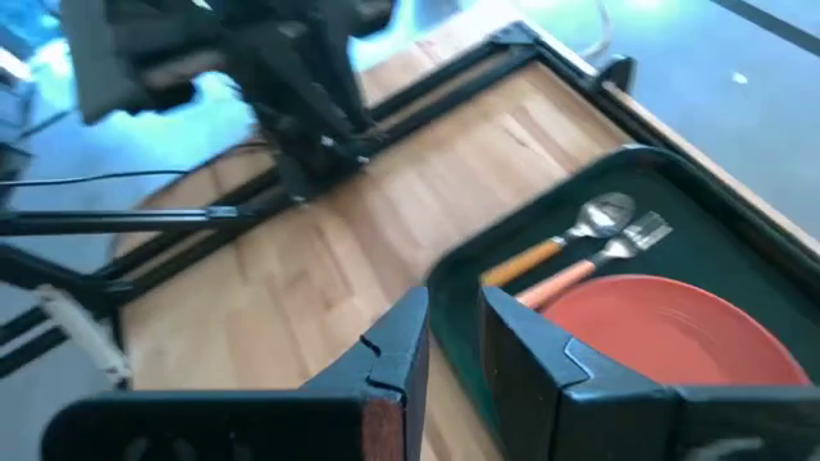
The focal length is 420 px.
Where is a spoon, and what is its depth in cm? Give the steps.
Pixel: (605, 215)
Edges: (482, 277), (634, 202)
Size in pixels = sqrt((634 - 482)^2 + (277 - 202)^2) = 169 px
Actual size ≈ 19.5 cm
Distance from the camera = focal length * actual size / size in pixels = 420 * 19.5 / 169 = 48.5 cm
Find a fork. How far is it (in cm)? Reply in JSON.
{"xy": [650, 228], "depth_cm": 47.1}
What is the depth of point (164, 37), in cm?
21.2
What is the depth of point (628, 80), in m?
0.574
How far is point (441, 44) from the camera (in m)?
0.694
